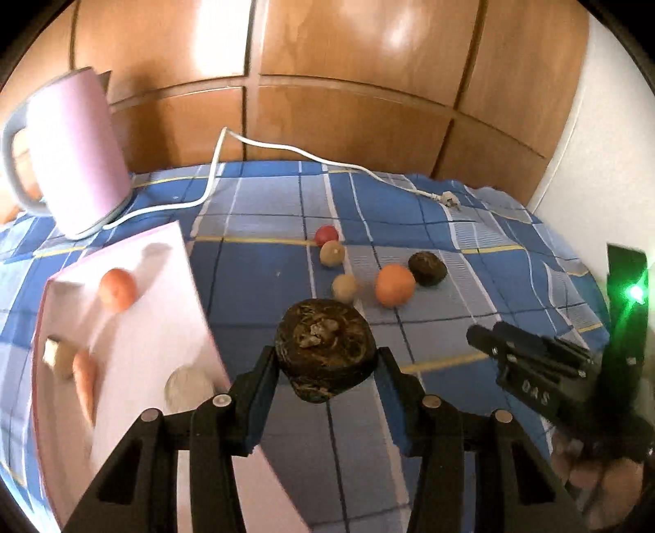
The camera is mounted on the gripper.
- If I'm looking through this camera, how far away is the spot at column 299, row 106? [cm] No need to be exact.
- roughly 34 cm
- Camera-wise, the spot at column 525, row 276 or the spot at column 252, row 268, which is closer?
- the spot at column 252, row 268
- I'm trying to figure out if the spot at column 125, row 397 or the spot at column 118, row 301 is closer to the camera. Which?
- the spot at column 125, row 397
- How much distance separates the camera from the spot at column 403, row 415? [cm] No need to be exact.
- roughly 7 cm
- What's the spatial distance between the spot at column 118, row 301 and the spot at column 525, row 279? [cm] No need to be exact.
- roughly 50 cm
- So how far away from us is the spot at column 525, row 279 in this picture? [cm] No need to be exact.
- roughly 30 cm
- The spot at column 252, row 268 and the spot at column 403, row 415: distance? [cm] No need to be exact.
- roughly 20 cm
- Roughly how far is the spot at column 125, row 397 from the spot at column 525, row 276 in the actual scene? [cm] No need to be exact.
- roughly 50 cm
